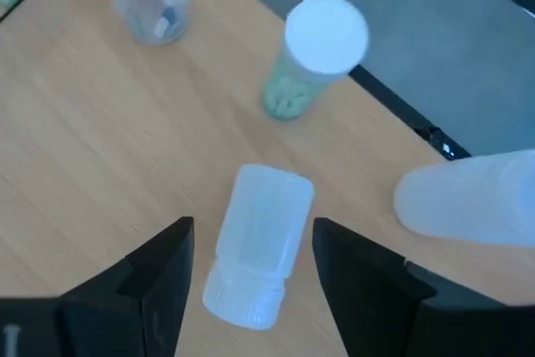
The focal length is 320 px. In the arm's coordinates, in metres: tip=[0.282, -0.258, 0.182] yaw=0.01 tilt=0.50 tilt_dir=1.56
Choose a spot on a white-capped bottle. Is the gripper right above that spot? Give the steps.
White-capped bottle: pixel (256, 252)
Where the gripper would land: (249, 231)
Offset right in the picture ≈ 0.003 m
Offset up in the picture ≈ -0.008 m
Picture right, in the arm's axes = (cos(yaw), sin(yaw)) = (cos(0.01), sin(0.01)) = (1.000, 0.010)
Picture up, in the arm's axes = (-sin(yaw), cos(yaw)) = (-0.010, 1.000)
Move = offset right · picture right + offset up · picture up = 0.003 · (1.000, 0.010) + (-0.008) · (-0.010, 1.000) = (0.003, -0.008) m
Goal = tip + move = (0.282, -0.258) + (0.003, -0.008) = (0.285, -0.266) m
Distance to move = √(0.003² + (-0.008)²) = 0.009 m
Lined up (within 0.02 m)? 0.009 < 0.02, so yes
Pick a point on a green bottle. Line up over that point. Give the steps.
Green bottle: pixel (309, 55)
Where the gripper would land: (249, 231)
Offset right in the picture ≈ 0.017 m
Offset up in the picture ≈ 0.055 m
Picture right, in the arm's axes = (cos(yaw), sin(yaw)) = (cos(0.01), sin(0.01)) = (1.000, 0.010)
Picture up, in the arm's axes = (-sin(yaw), cos(yaw)) = (-0.010, 1.000)
Move = offset right · picture right + offset up · picture up = 0.017 · (1.000, 0.010) + 0.055 · (-0.010, 1.000) = (0.016, 0.055) m
Goal = tip + move = (0.282, -0.258) + (0.016, 0.055) = (0.298, -0.203) m
Distance to move = √(0.016² + 0.055²) = 0.057 m
Lined up before the move (within 0.02 m)? 0.057 ≥ 0.02, so no
